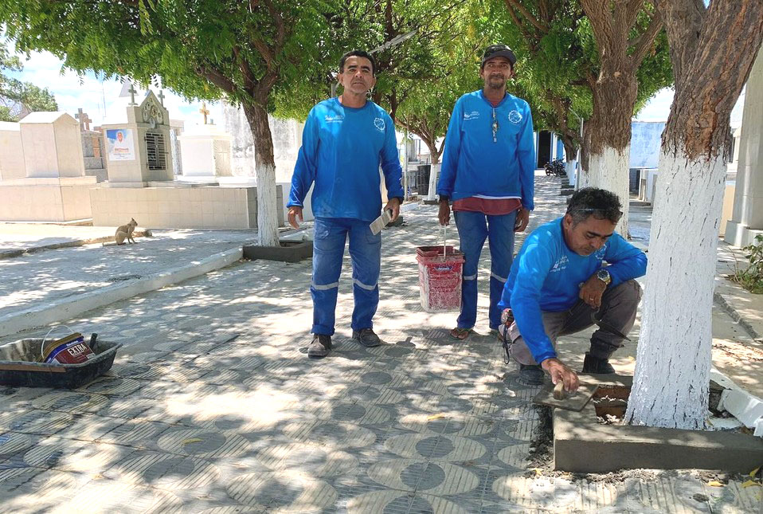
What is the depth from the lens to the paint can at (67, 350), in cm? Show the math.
Edge pixels: (43, 361), (88, 344)
Actual size across the line of sight ≈ 30.6 cm
Size in pixels = √((88 − 43)² + (361 − 344)²) = 48 px
Focal length ≈ 580 px
Distance from the camera = focal length × actual size / size in pixels = 580 × 30.6 / 48 = 369.8 cm
